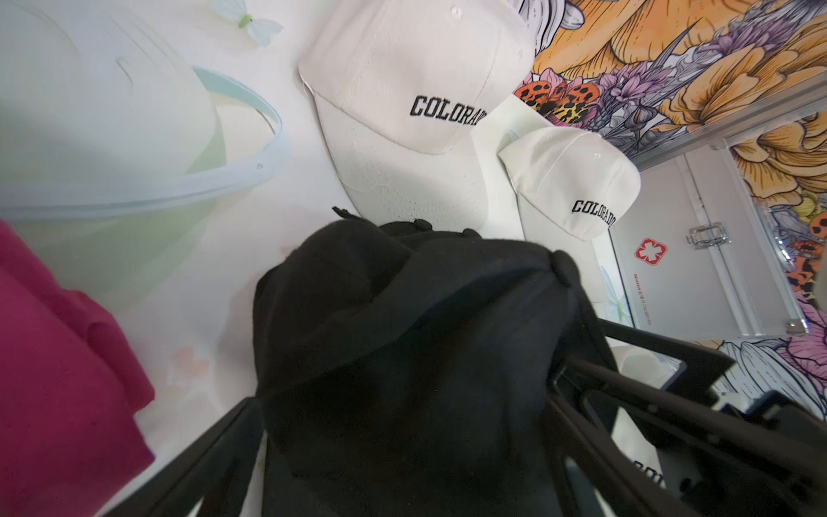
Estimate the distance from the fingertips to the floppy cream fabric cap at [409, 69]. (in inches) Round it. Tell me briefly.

8 inches in a straight line.

